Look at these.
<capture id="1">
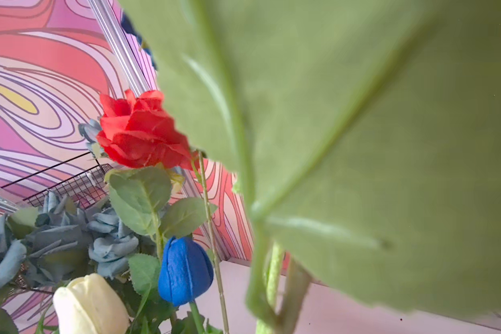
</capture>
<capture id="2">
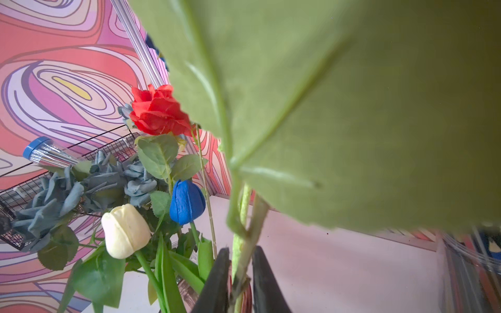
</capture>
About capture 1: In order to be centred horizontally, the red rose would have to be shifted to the right.
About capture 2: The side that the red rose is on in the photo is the left.
